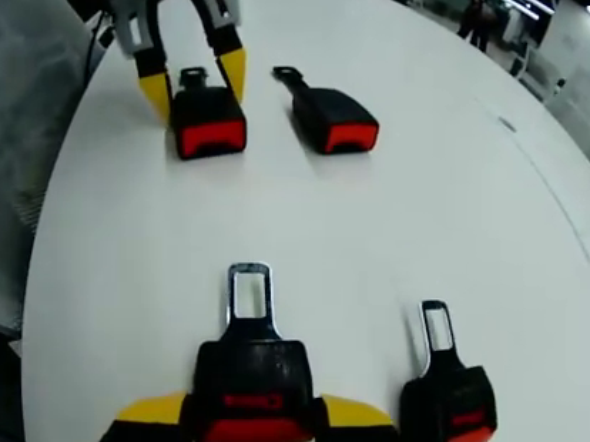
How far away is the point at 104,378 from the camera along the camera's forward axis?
109 millimetres

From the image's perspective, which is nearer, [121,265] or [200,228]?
[121,265]

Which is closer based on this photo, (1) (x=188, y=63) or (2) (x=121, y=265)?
(2) (x=121, y=265)

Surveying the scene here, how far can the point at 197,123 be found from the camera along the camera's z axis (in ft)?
0.61

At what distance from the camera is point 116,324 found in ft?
0.41

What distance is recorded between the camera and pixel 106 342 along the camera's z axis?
12.0cm

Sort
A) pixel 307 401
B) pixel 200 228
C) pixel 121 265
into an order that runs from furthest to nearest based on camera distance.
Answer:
pixel 200 228 → pixel 121 265 → pixel 307 401

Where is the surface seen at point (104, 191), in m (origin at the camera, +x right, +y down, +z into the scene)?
(-0.127, -0.024, 0.176)

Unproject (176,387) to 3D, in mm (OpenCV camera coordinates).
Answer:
(-53, 76, 115)

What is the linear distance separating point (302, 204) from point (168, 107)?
0.13m

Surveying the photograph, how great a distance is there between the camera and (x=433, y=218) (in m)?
0.21

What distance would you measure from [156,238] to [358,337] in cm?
12.6

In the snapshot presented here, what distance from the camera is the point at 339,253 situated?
0.18m

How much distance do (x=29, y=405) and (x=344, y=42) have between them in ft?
1.86

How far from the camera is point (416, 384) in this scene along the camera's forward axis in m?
0.12

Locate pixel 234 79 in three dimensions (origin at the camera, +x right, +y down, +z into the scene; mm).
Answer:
(-43, -115, 220)

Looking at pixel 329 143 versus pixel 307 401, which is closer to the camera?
pixel 307 401

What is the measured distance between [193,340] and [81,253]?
88 millimetres

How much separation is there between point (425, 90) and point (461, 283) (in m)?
0.30

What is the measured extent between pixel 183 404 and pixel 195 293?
0.07 m

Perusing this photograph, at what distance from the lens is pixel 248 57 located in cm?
33.1

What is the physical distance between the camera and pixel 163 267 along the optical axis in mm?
151

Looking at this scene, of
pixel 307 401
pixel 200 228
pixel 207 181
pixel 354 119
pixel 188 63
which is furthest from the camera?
pixel 188 63
